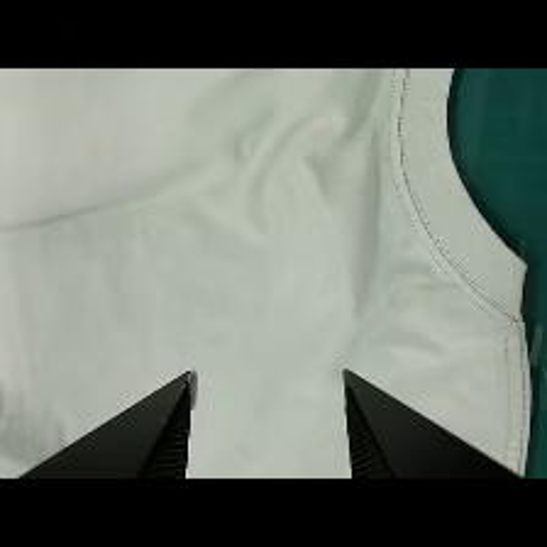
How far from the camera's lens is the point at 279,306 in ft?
1.166

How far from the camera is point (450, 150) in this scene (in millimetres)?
311

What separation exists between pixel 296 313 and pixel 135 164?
15.1cm

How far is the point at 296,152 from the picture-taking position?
1.117 ft

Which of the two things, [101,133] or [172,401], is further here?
[101,133]

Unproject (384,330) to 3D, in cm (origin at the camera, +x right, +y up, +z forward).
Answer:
(8.7, -1.6, 33.1)

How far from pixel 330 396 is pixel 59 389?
0.681ft

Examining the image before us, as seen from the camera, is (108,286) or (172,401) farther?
(108,286)

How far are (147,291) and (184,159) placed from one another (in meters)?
0.093

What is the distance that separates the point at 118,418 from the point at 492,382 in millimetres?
246

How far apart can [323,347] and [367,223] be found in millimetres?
80

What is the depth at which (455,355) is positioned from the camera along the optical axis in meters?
0.317

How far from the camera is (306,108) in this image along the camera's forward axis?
33.6cm

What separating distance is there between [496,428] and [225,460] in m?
0.170

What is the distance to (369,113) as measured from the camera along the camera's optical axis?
0.323m

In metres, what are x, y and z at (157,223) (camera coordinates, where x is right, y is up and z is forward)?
(-0.054, 0.055, 0.382)

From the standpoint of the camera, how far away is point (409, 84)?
31.5cm

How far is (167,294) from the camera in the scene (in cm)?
38.5

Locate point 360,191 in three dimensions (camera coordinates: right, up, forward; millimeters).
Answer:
(72, 66, 329)

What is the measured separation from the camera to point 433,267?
31.8cm
